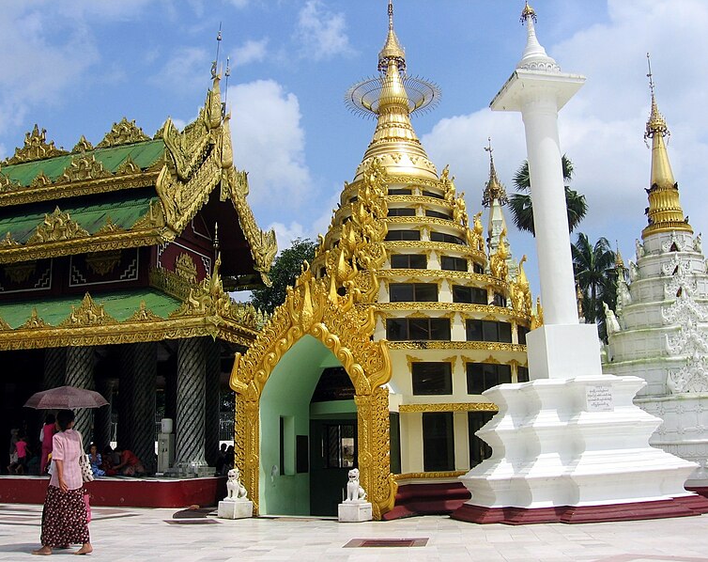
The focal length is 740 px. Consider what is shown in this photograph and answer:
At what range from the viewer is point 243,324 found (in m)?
16.8

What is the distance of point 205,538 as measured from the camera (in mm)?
10478

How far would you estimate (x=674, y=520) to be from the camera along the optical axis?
10794 mm

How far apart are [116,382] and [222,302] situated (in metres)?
10.5

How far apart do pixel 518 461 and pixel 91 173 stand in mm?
13104

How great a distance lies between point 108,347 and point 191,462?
21.9 ft

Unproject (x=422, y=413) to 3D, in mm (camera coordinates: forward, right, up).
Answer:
(15241, 1404, -2741)

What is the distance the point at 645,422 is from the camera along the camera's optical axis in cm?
1171

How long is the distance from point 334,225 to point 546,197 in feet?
25.4

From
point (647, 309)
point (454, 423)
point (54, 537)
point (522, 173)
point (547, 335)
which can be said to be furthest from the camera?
point (522, 173)

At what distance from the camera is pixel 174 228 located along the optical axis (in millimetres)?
16612

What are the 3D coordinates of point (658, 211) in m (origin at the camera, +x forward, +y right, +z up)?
(26.21, 10.81, 2.45)

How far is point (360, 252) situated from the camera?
55.0ft

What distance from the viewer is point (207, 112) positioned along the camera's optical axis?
1908 centimetres

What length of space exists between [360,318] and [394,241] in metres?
4.73

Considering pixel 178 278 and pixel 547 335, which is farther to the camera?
pixel 178 278

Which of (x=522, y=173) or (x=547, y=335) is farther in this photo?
(x=522, y=173)

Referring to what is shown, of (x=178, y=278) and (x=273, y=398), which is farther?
(x=178, y=278)

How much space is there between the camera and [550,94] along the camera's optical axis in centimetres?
1363

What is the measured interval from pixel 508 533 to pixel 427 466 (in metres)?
4.90

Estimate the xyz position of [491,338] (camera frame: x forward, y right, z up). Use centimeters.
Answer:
(1678, 312, -131)

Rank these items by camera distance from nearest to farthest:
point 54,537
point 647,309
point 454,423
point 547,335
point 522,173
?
point 54,537 < point 547,335 < point 454,423 < point 647,309 < point 522,173

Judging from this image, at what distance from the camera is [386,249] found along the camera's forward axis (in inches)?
682
